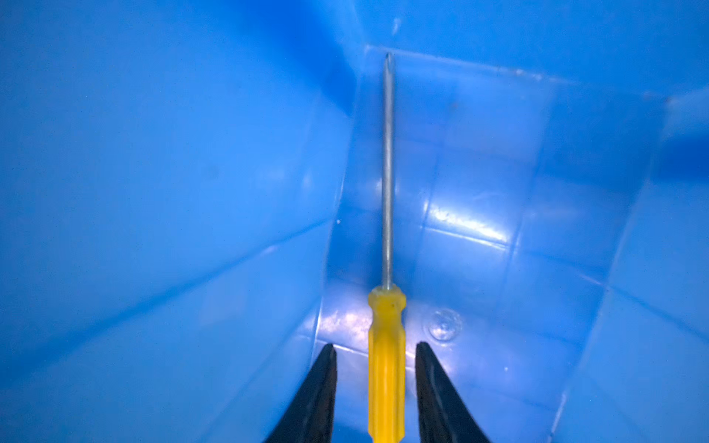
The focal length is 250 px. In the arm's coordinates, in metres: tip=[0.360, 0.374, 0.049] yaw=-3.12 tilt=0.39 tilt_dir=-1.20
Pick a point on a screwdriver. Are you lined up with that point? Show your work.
Screwdriver: at (387, 299)
Spot straight below the gripper: (369, 330)
Gap right in the picture ≈ 0.007 m
Gap up in the picture ≈ 0.011 m
Picture right, in the arm's axes = (cos(yaw), sin(yaw)) = (cos(-3.12), sin(-3.12)) = (-1.000, -0.022)
Picture up, in the arm's axes = (-sin(yaw), cos(yaw)) = (0.022, -1.000)
Move = gap right · picture right + gap up · picture up = 0.007 · (-1.000, -0.022) + 0.011 · (0.022, -1.000) = (-0.007, -0.011) m
Goal = tip + move = (0.360, 0.374) + (-0.007, -0.011) = (0.353, 0.363) m
Length of the move = √((-0.007)² + (-0.011)²) = 0.013 m
Lined up (within 0.02 m)? 0.013 < 0.02, so yes
